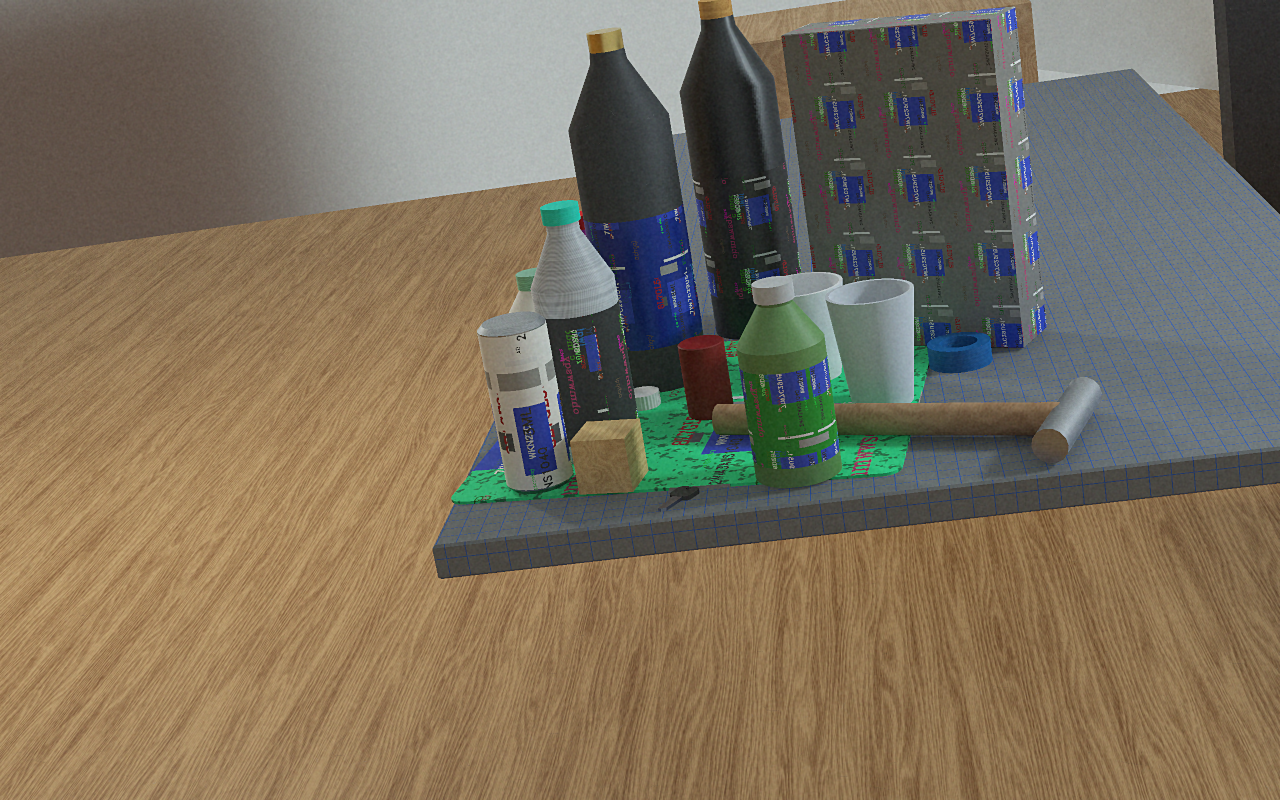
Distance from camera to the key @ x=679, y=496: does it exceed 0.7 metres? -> Yes
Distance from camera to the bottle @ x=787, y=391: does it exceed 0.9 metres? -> Yes
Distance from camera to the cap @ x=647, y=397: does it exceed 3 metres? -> No
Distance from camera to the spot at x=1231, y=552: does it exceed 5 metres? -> No
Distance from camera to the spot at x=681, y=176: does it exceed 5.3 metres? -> No
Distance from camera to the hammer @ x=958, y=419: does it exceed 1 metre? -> Yes
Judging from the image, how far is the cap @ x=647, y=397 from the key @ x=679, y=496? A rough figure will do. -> 0.2 metres
